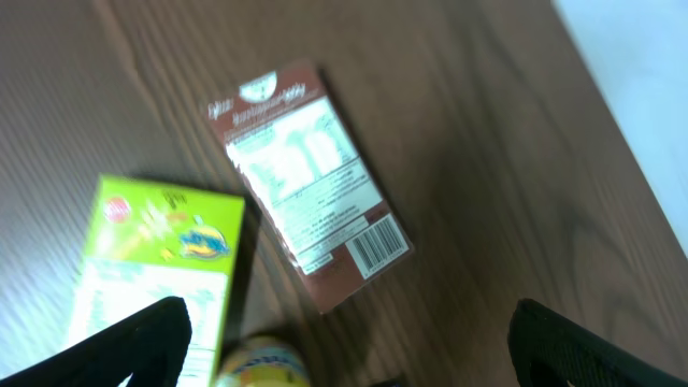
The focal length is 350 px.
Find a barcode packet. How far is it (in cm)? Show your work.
Location: (277, 128)
Edges: (253, 80), (367, 281)
Apparent size = sqrt((367 - 253)^2 + (281 - 80)^2) = 231 px
Real size: about 14.8 cm
Distance = focal length * real size / apparent size = 350 * 14.8 / 231 = 22.4 cm
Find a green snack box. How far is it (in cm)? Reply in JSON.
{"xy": [163, 232], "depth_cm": 20.1}
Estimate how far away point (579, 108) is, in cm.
32.1
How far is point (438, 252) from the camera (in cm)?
27.3
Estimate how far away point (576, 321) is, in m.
0.30
